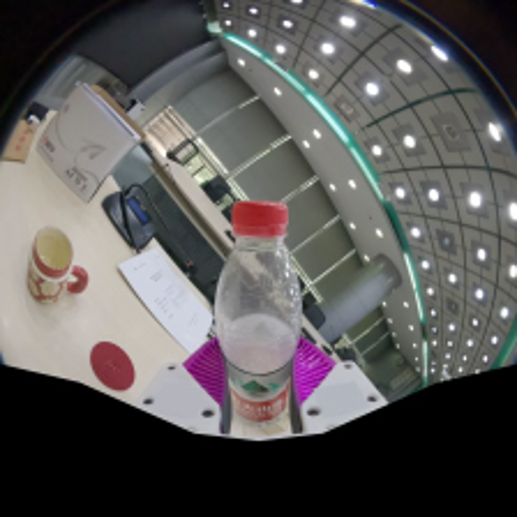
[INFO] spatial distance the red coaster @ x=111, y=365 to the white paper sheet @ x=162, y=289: 29 cm
